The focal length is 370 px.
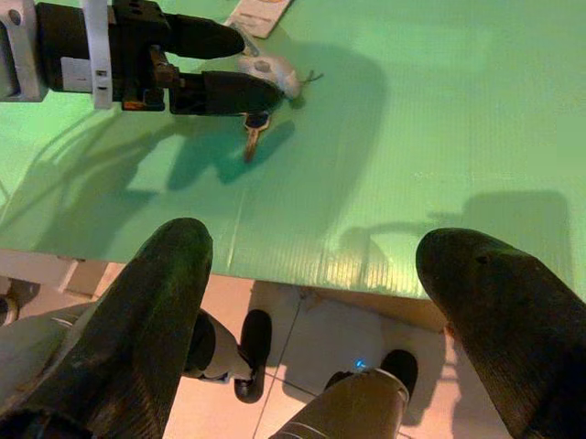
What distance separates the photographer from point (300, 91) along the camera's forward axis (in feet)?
0.919

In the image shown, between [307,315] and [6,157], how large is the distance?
568mm

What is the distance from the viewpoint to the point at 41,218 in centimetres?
30.5

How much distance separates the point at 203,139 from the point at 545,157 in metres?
0.232

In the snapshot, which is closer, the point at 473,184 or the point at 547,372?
the point at 547,372

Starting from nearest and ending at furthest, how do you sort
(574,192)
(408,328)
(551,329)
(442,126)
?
(551,329), (574,192), (442,126), (408,328)

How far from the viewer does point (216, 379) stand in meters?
0.616

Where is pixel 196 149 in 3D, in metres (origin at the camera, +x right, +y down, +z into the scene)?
(-0.076, -0.053, 0.288)

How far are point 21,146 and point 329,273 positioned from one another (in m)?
0.323

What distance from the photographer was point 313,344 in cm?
73.0

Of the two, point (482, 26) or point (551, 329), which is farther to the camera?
point (482, 26)

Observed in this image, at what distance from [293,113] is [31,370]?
0.911 feet

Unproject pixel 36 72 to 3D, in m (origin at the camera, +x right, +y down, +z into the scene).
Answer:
(-0.133, -0.075, 0.188)

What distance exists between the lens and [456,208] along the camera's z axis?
214mm

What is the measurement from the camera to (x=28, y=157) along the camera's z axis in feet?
1.112

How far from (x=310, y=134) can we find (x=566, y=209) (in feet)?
0.524

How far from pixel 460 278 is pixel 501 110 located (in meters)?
0.191

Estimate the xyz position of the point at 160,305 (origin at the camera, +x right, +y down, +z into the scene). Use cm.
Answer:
(-2.4, 1.6, 6.7)

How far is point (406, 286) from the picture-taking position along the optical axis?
207mm

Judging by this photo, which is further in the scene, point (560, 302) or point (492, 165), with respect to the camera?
point (492, 165)

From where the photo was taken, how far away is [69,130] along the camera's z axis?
339 millimetres

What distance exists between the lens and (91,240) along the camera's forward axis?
0.283 metres

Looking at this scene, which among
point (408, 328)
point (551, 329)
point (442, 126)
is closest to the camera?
point (551, 329)
